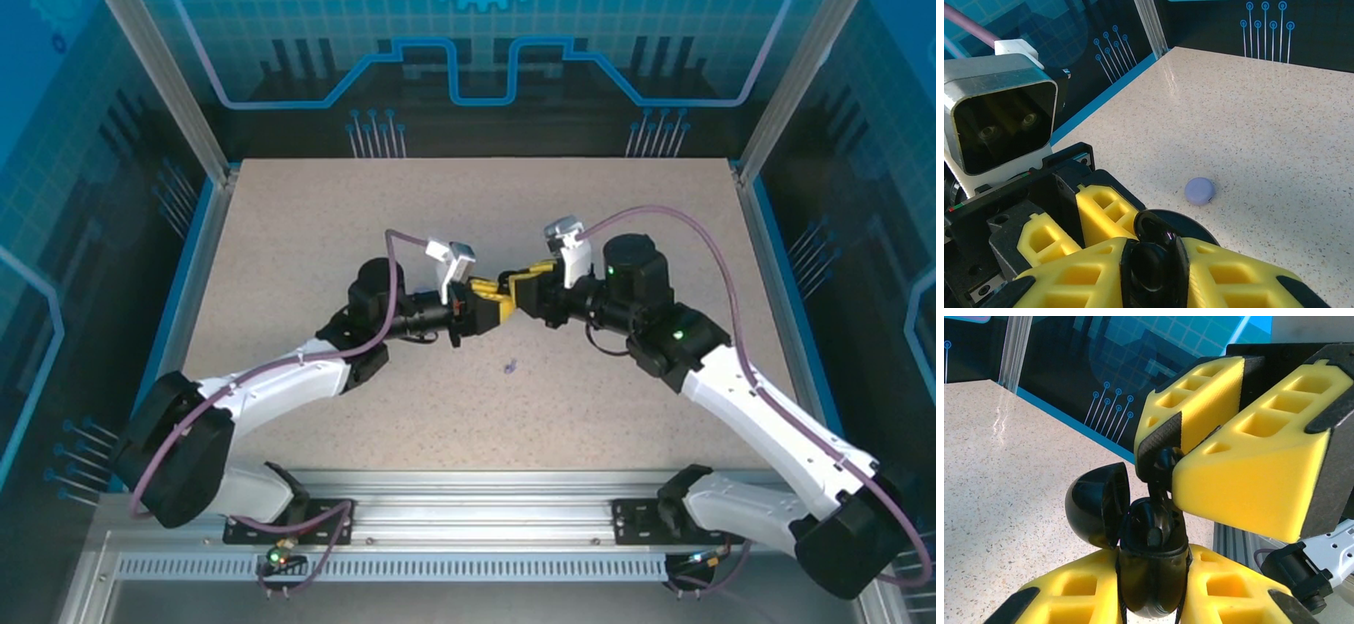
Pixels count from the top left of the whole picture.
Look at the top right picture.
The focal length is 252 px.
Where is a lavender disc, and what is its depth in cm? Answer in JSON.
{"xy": [1200, 191], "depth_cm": 41.0}
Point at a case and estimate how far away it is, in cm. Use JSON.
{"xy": [1191, 225], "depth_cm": 10.5}
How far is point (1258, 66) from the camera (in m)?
0.602
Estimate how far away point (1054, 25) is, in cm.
64.9
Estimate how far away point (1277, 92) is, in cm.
52.2
